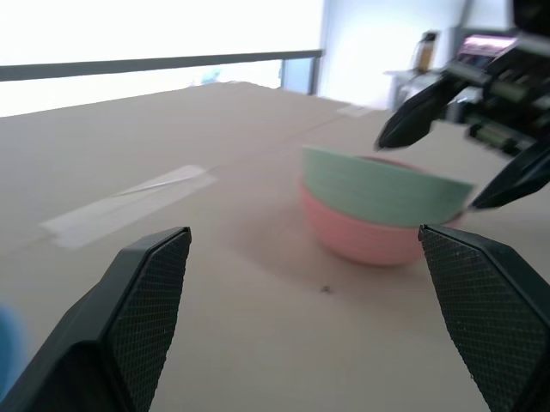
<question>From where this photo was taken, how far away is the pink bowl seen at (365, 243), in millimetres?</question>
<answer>242 mm</answer>
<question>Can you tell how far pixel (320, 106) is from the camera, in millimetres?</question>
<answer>766 mm</answer>
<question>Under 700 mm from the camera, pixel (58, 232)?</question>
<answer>yes</answer>
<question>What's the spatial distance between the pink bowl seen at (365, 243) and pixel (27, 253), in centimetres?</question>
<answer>26.9 cm</answer>
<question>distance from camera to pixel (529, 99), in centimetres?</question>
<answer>19.4 cm</answer>
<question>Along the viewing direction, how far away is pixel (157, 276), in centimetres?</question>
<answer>7.7 cm</answer>
